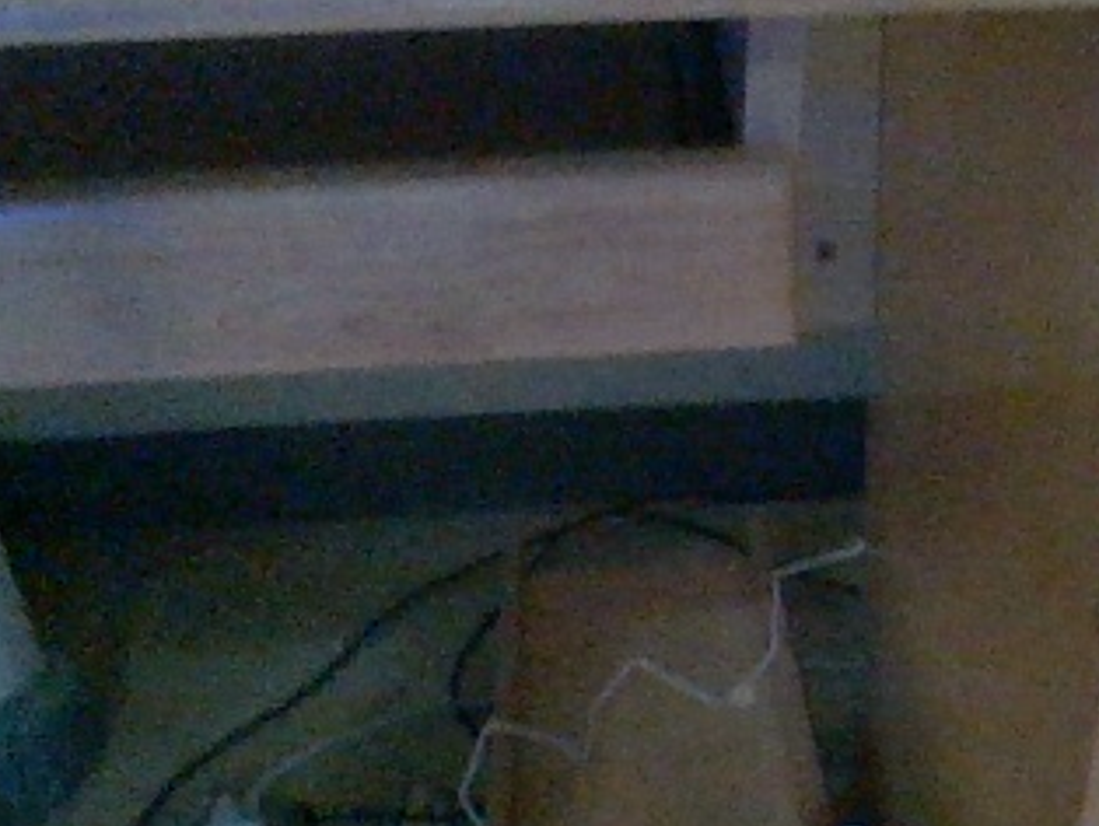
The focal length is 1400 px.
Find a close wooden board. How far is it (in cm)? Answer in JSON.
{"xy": [355, 267], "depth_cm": 33.1}
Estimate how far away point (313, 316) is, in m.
0.336
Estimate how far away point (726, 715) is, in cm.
116.6
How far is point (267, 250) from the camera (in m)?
0.326
